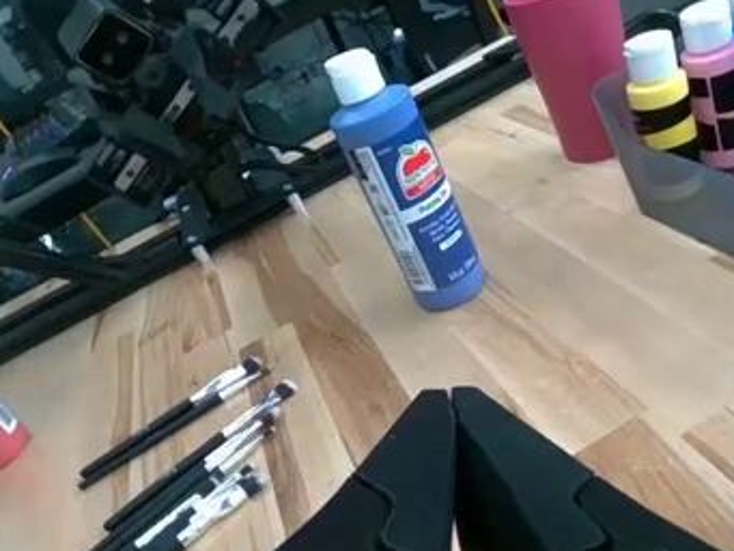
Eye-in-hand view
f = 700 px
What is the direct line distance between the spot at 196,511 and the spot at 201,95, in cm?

26.4

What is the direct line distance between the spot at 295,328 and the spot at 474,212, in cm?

16.5

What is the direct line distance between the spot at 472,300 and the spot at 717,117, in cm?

18.6

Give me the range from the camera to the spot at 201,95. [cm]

46.9

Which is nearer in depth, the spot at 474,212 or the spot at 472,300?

spot at 472,300

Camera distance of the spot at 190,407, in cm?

47.3

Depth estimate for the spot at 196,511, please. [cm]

37.8

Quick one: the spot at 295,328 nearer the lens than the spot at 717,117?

No

